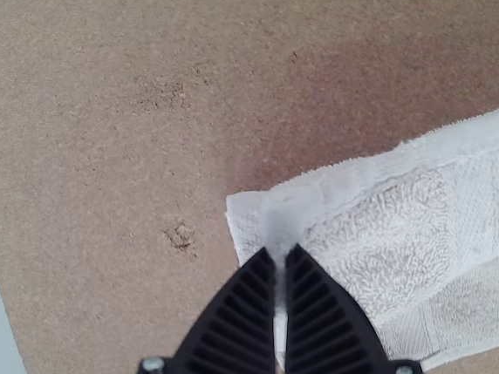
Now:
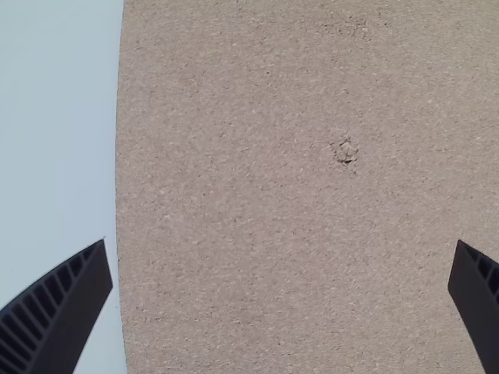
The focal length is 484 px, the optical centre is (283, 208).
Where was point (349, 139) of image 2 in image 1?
[183, 222]
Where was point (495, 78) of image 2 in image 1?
[345, 111]
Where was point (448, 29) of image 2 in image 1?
[279, 66]
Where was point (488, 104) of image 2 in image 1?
[337, 145]
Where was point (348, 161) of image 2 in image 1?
[186, 245]
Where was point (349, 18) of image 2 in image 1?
[164, 86]
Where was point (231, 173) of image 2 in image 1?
[84, 276]
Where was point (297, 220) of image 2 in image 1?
[151, 310]
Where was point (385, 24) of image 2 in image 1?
[204, 82]
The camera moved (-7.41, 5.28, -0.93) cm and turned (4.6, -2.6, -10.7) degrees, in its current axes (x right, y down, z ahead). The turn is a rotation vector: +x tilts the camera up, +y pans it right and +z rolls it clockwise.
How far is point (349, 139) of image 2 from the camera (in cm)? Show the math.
Match in image 1: (183, 222)
Lens distortion: small
Corrected for the turn = (183, 222) rotated by (-4.6, 2.6, 10.7) degrees = (201, 244)
Shift in x = 201 - 349 = -148 px
Pixels from centre = 201 - 283 = -82 px
Depth = (focal length × move right - pixels from centre × move ahead) / shift = (484 × (-7.41) - (-82) × (-0.93)) / (-148) = (-3586.44 - 76.26) / (-148) = -3662.7 / (-148) = 24.7 cm
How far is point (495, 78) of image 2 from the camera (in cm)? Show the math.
Match in image 1: (345, 111)
Lens distortion: too large to triangulate
Depth by eye ≈ 24.2 cm
